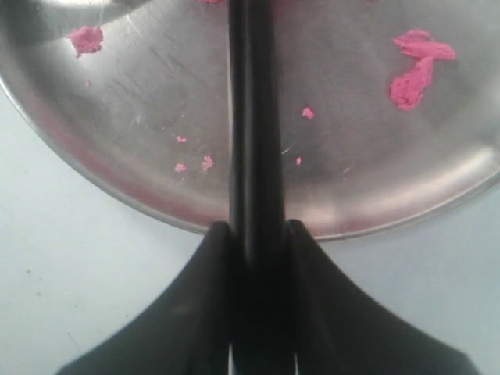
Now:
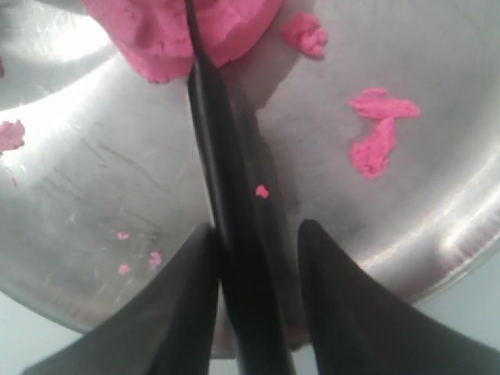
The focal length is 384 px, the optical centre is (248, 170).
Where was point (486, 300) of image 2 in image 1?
[491, 231]
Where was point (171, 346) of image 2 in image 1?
on the gripper
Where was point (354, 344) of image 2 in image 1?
on the gripper
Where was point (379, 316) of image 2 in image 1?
on the gripper
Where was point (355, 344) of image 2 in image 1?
on the gripper
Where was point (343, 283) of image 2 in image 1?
on the gripper
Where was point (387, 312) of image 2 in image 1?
on the gripper
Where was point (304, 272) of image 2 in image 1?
on the gripper
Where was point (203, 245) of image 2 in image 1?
on the gripper
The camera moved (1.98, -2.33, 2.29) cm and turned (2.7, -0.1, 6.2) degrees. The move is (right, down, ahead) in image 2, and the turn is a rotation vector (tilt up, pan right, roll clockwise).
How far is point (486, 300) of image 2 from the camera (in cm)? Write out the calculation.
In image 1: (491, 231)
Lens distortion: small
With the camera's turn undone = (491, 231) rotated by (-2.7, 0.1, -6.2) degrees = (500, 223)
Parallax in y = 223 - 300 = -77 px
Pixels from centre = 223 - 170 = 53 px
Depth = (focal length * move down - pixels from centre * move ahead) / parallax = (384 * (-2.33) - 53 * 2.29) / (-77) = (-894.72 - 121.37) / (-77) = -1016.09 / (-77) = 13.2 cm
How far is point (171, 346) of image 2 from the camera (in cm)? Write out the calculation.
In image 1: it moves with the camera, so can't triangulate
Depth by eye ~ 6.4 cm
